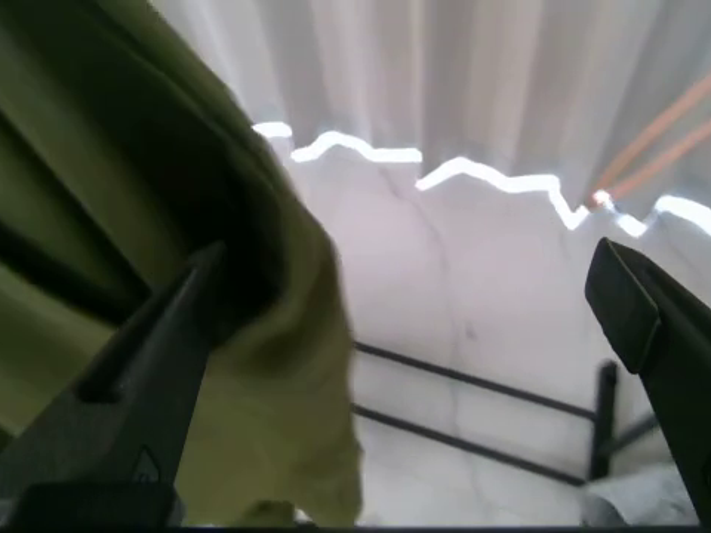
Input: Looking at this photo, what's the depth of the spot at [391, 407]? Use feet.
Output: 3.5
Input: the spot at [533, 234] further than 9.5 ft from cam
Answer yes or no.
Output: No
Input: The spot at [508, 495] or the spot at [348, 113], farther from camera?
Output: spot at [348, 113]
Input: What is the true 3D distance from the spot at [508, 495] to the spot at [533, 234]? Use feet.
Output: 2.1
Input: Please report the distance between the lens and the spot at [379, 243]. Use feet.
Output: 4.2
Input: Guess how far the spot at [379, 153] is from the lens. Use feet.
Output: 4.7
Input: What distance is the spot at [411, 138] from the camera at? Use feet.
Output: 4.4
